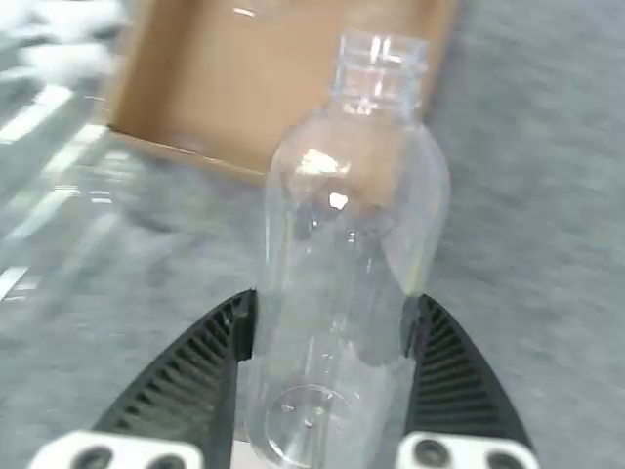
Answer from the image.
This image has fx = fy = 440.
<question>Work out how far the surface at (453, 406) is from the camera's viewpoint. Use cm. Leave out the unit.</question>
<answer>8.9</answer>
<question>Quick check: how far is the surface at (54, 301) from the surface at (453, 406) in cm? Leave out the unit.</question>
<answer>25.1</answer>
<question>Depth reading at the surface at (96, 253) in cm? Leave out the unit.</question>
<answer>26.3</answer>
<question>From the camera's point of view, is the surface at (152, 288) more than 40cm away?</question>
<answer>No.</answer>
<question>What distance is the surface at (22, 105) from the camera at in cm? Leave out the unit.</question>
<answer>26.3</answer>
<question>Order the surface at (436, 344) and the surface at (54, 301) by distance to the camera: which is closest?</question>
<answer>surface at (436, 344)</answer>
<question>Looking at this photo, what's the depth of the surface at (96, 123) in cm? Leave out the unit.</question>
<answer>26.7</answer>
